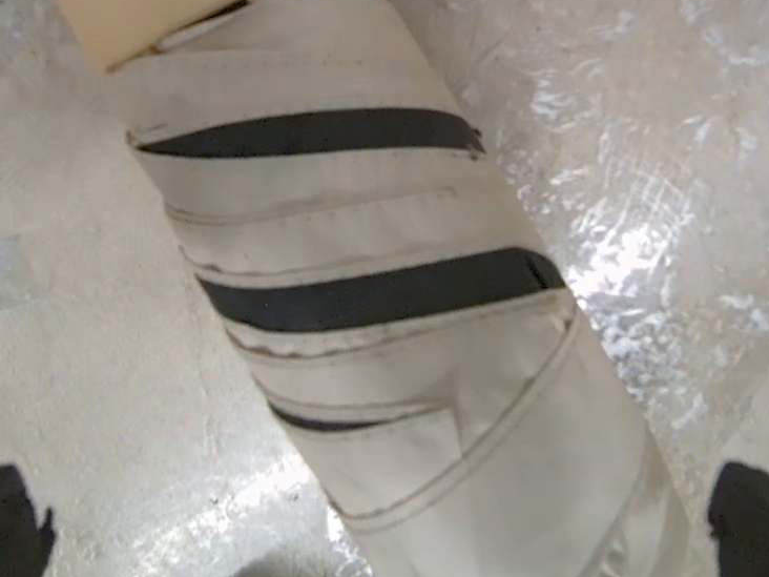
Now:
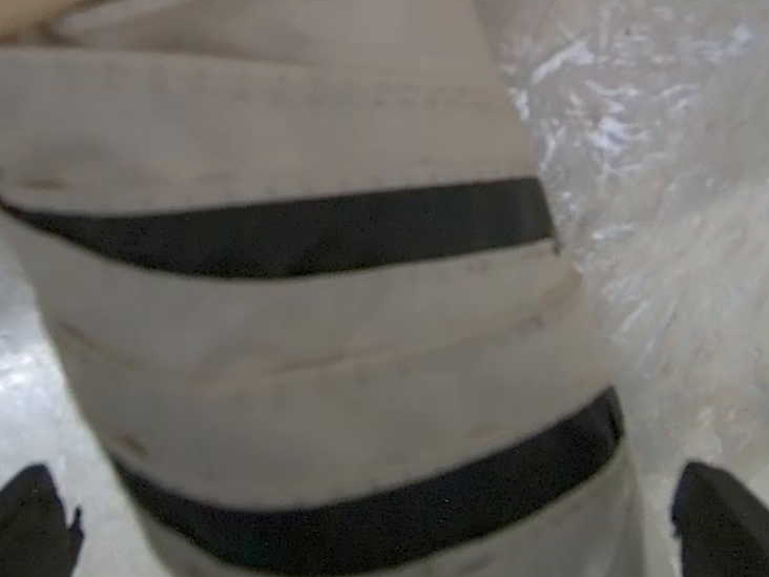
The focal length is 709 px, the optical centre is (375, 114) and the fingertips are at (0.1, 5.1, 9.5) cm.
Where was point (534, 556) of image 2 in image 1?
[463, 333]
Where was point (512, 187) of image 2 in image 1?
[425, 113]
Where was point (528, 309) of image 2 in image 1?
[444, 182]
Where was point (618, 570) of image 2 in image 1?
[547, 370]
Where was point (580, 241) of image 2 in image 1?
[542, 187]
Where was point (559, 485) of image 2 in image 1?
[480, 295]
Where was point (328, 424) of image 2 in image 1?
[315, 239]
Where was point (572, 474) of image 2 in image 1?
[491, 290]
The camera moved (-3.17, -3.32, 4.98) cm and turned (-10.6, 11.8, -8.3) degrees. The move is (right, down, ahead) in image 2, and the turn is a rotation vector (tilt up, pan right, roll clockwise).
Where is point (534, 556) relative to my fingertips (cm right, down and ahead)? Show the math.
Same point in image 1: (463, 333)
Lens distortion: small
Without the rotation = (463, 333) rotated by (10.6, -11.8, 8.3) degrees = (294, 195)
Parallax in y = 195 - 556 = -361 px
Pixels from centre = 195 - 114 = 81 px
Depth = (focal length · move down - pixels from centre · move ahead) / parallax = (709 · (-3.32) - 81 · 4.98) / (-361) = (-2353.88 - 403.38) / (-361) = -2757.26 / (-361) = 7.6 cm
Right of the camera ≈ 1.7 cm
Down from the camera ≈ 4.4 cm
From the fingertips = (right, down, depth) - fingertips = (1.7, 4.4, 7.6) - (0.1, 5.1, 9.5) = (1.6, -0.7, -1.9) cm
If I closed now, would that point be between the fingertips? maybe
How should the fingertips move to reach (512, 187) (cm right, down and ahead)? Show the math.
Same point in image 1: (425, 113)
Lens distortion: small
Without the rotation = (425, 113) rotated by (10.6, -11.8, 8.3) degrees = (287, -23)
Parallax in x = 287 - 512 = -225 px
Pixels from centre = 287 - 375 = -88 px
Depth = (focal length · move right - pixels from centre · move ahead) / parallax = (709 · (-3.17) - (-88) · 4.98) / (-225) = (-2247.53 - (-438.24)) / (-225) = -1809.29 / (-225) = 8.0 cm
Right of the camera = (x - centre x) · depth / focal length = (512 - 375) · 8.0 / 709 = 1.5 cm
Down from the camera = (y - centre y) · depth / focal length = (187 - 114) · 8.0 / 709 = 0.8 cm
From the fingertips = (right, down, depth) - fingertips = (1.5, 0.8, 8.0) - (0.1, 5.1, 9.5) = (1.4, -4.3, -1.5) cm
If I closed now, would that point be between the fingertips? no
